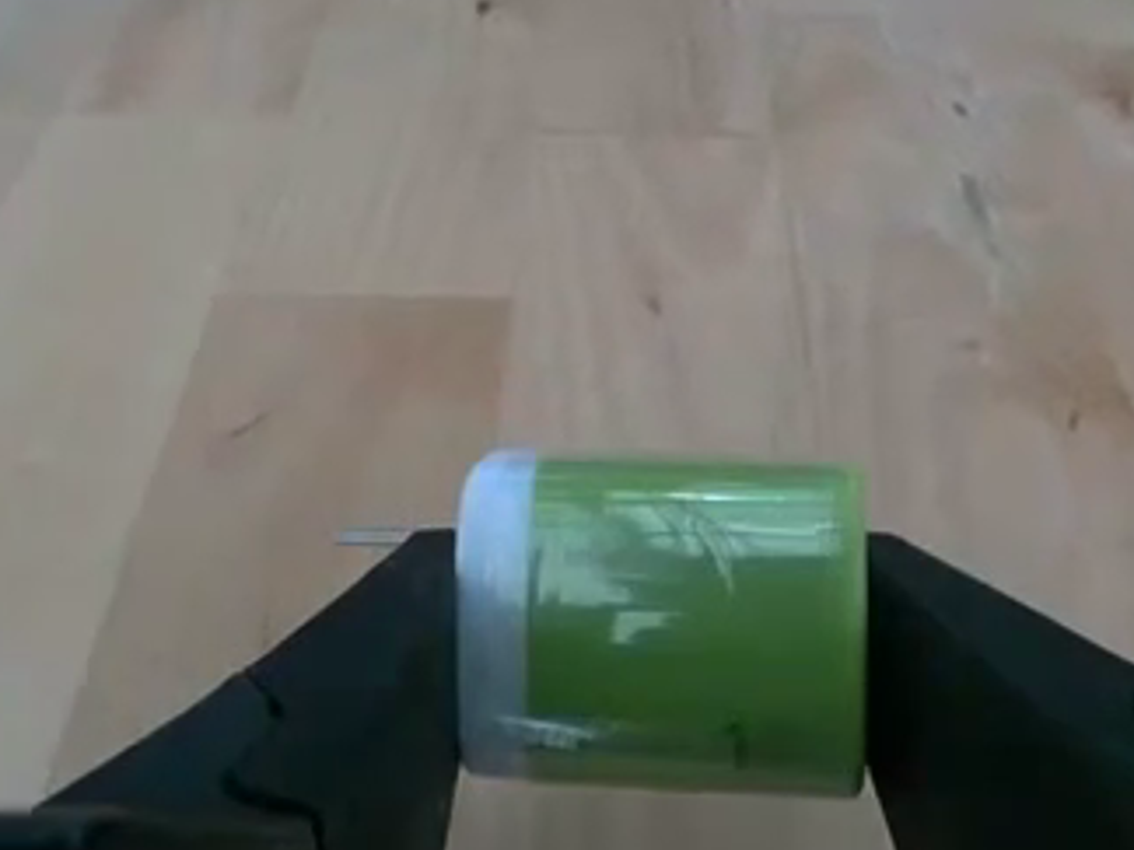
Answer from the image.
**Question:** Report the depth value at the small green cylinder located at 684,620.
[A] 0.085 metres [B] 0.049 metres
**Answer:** [A]

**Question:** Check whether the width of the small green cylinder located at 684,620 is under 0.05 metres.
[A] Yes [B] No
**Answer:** [A]

